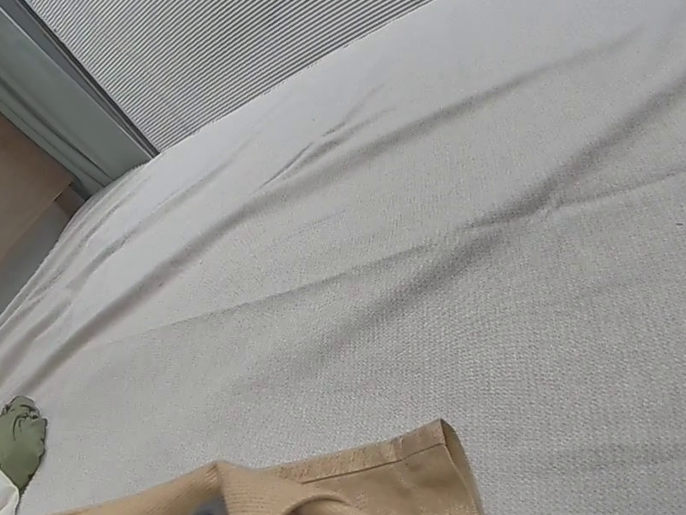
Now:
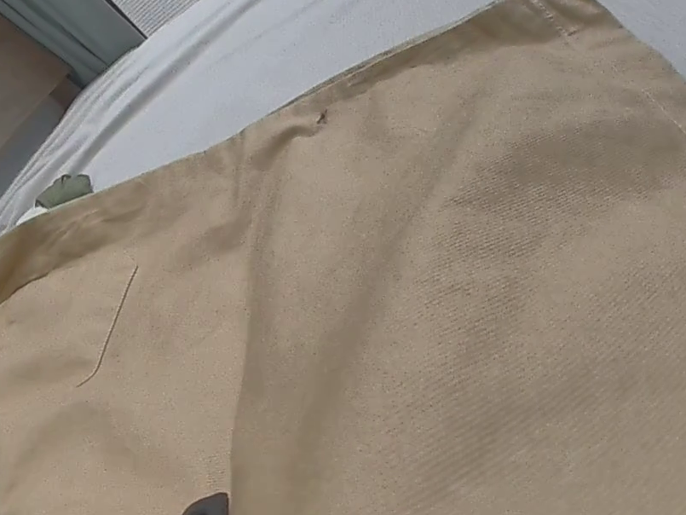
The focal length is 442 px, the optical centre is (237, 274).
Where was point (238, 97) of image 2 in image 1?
[184, 445]
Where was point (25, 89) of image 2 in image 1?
[26, 200]
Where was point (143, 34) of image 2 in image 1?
[150, 149]
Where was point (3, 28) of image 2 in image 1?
[7, 132]
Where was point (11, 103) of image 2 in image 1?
[9, 217]
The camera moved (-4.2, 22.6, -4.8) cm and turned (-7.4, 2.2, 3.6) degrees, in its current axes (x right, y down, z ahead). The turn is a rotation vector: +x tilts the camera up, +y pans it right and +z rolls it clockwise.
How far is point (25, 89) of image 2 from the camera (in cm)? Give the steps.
In image 1: (26, 200)
Lens distortion: too large to triangulate
Depth by eye ~ 117.3 cm
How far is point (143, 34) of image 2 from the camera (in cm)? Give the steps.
In image 1: (150, 149)
Lens distortion: too large to triangulate
Depth by eye ~ 123.8 cm
